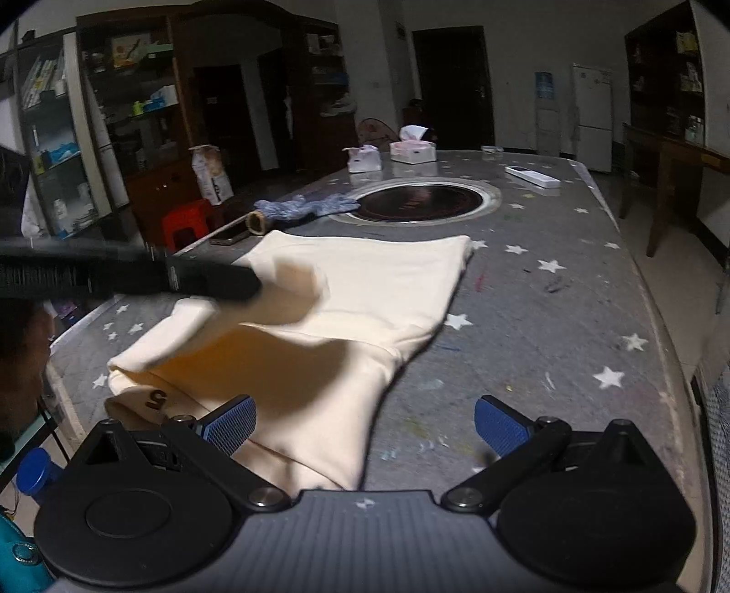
Query: How much distance separates the camera from point (271,228) in meters? Leave out the unit.
Result: 0.54
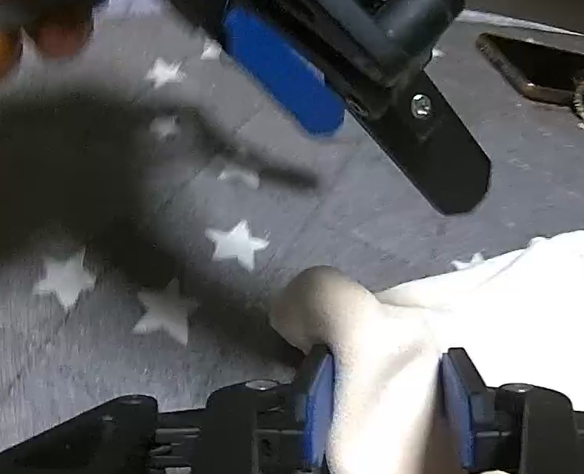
Query: How much distance separates the camera from point (78,176) in meters? Leave out the unit.
Result: 0.22
